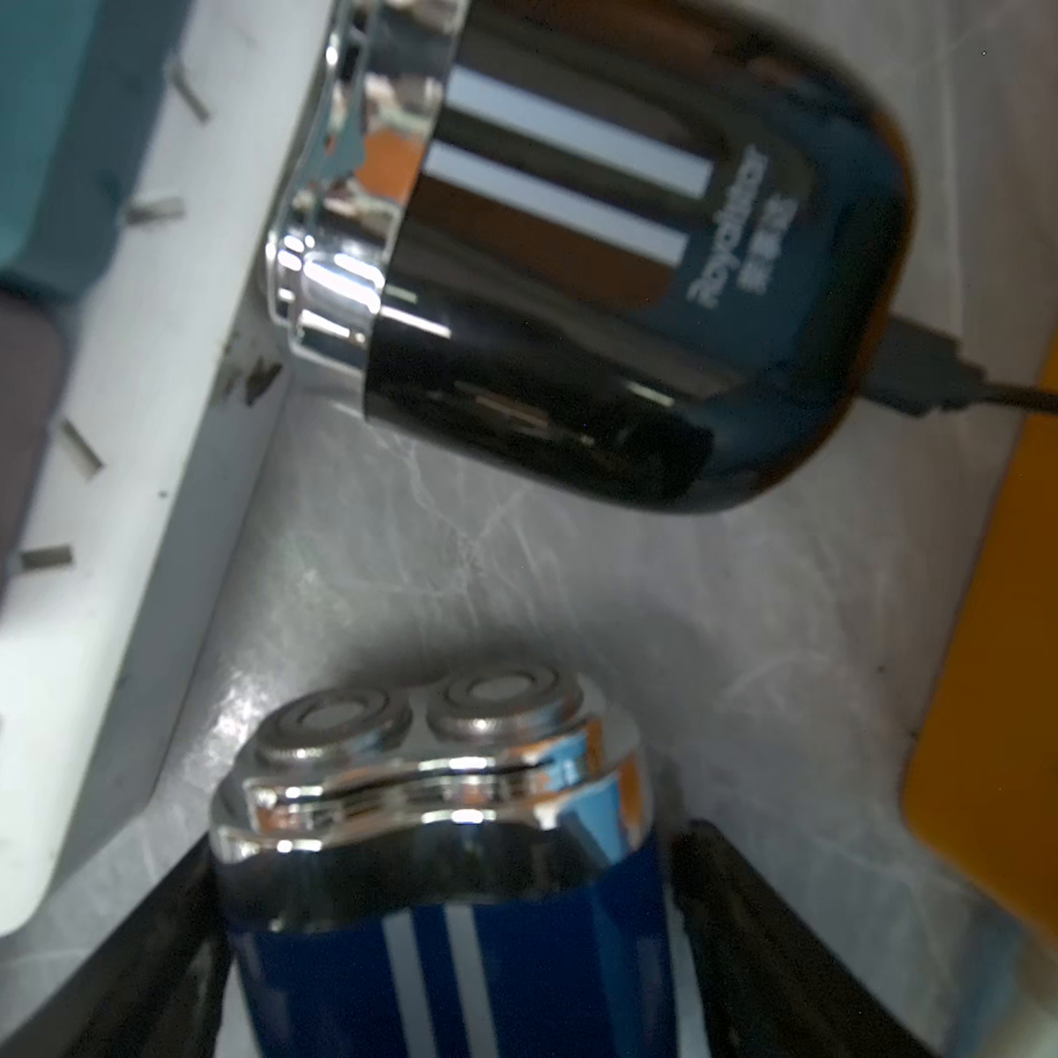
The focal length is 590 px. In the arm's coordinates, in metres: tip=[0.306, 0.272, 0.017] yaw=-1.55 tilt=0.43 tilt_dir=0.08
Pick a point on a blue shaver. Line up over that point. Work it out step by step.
Blue shaver: at (456, 962)
Spot straight below the gripper: (463, 855)
Gap right in the picture ≈ 0.000 m
Gap up in the picture ≈ 0.003 m
Picture right, in the arm's axes = (cos(yaw), sin(yaw)) = (cos(-1.55), sin(-1.55)) = (0.021, -1.000)
Picture up, in the arm's axes = (-sin(yaw), cos(yaw)) = (1.000, 0.021)
Move = gap right × picture right + gap up × picture up = 0.000 × (0.021, -1.000) + 0.003 × (1.000, 0.021) = (0.003, 0.000) m
New position = tip + move = (0.306, 0.272) + (0.003, 0.000) = (0.309, 0.272) m
Length of the move = √(0.003² + 0.000²) = 0.003 m
Lined up to begin with (within 0.02 m)? 0.003 < 0.02, so yes
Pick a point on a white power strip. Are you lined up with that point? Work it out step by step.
White power strip: at (144, 439)
Spot straight below the gripper: (463, 855)
Gap right in the picture ≈ -0.039 m
Gap up in the picture ≈ 0.060 m
Picture right, in the arm's axes = (cos(yaw), sin(yaw)) = (cos(-1.55), sin(-1.55)) = (0.021, -1.000)
Picture up, in the arm's axes = (-sin(yaw), cos(yaw)) = (1.000, 0.021)
Move = gap right × picture right + gap up × picture up = -0.039 × (0.021, -1.000) + 0.060 × (1.000, 0.021) = (0.059, 0.040) m
New position = tip + move = (0.306, 0.272) + (0.059, 0.040) = (0.365, 0.312) m
Length of the move = √(0.059² + 0.040²) = 0.071 m
Lined up (within 0.02 m)? 0.071 ≥ 0.02, so no
